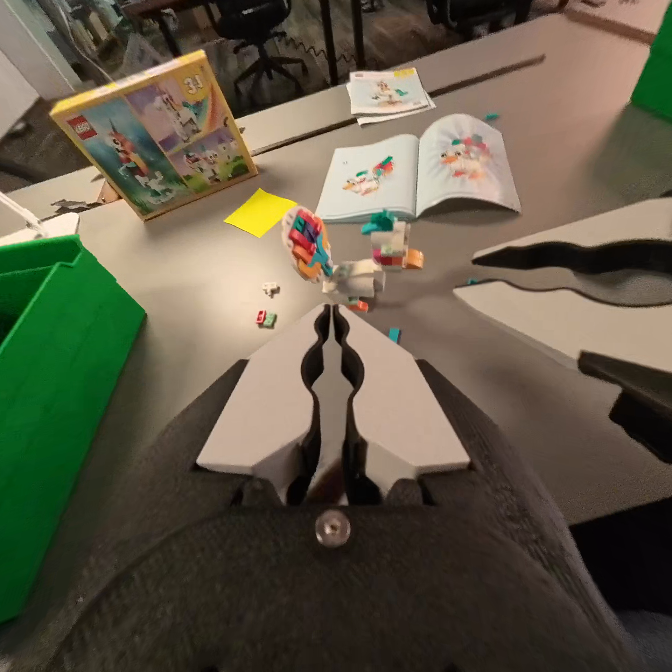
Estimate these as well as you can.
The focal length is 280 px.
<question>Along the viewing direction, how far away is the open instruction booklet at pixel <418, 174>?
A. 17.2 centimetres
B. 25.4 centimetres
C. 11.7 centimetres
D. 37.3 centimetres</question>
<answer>D</answer>
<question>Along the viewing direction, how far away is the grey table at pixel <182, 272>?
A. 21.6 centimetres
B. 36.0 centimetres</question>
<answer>B</answer>
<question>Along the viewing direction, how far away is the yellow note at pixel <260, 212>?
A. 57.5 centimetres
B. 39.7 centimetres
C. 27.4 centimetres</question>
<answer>B</answer>
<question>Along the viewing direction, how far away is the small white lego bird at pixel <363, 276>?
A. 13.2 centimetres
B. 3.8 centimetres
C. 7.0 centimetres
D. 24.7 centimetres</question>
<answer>D</answer>
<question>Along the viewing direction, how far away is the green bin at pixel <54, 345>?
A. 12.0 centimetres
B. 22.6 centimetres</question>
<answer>B</answer>
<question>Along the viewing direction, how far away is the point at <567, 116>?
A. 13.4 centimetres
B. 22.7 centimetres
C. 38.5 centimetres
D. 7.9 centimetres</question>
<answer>C</answer>
